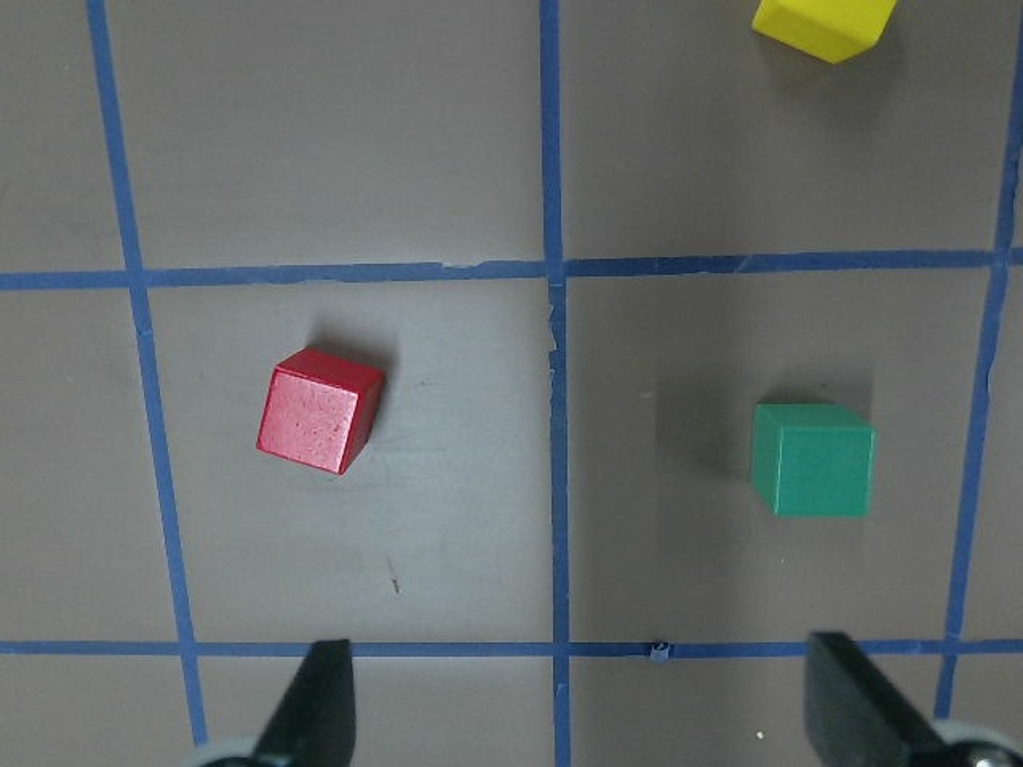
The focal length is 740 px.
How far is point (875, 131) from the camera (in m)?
0.389
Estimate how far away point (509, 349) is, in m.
0.424
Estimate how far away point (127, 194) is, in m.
0.412
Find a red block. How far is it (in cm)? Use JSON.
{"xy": [322, 398], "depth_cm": 38.4}
